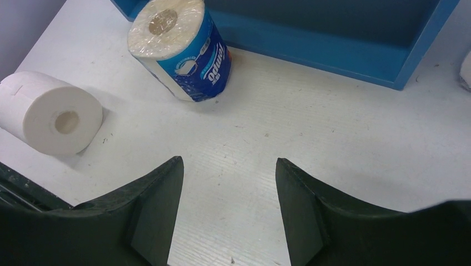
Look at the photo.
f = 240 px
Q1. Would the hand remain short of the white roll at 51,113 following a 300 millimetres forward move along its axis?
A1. no

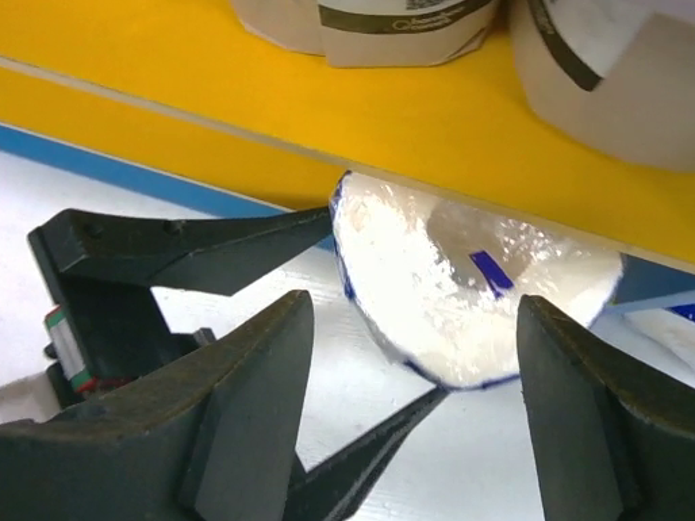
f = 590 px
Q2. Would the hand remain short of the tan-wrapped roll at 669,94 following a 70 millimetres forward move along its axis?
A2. no

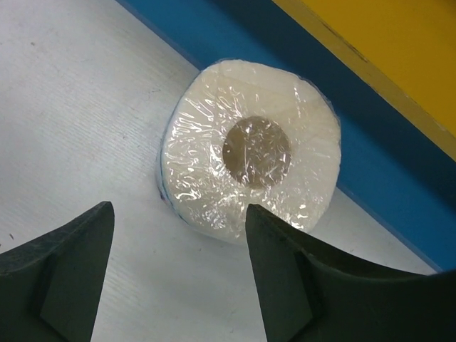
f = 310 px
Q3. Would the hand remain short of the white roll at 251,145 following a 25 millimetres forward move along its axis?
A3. yes

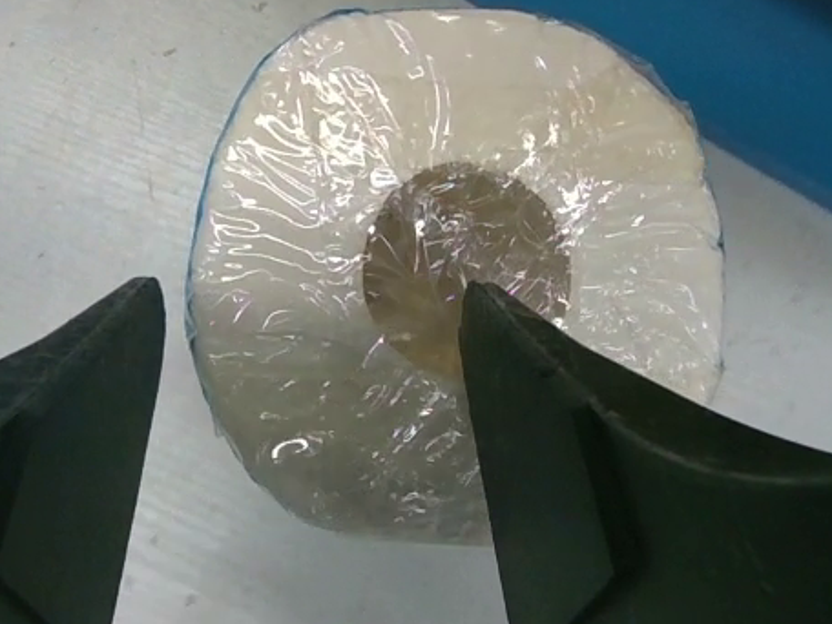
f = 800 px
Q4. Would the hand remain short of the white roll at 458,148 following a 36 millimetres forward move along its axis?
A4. no

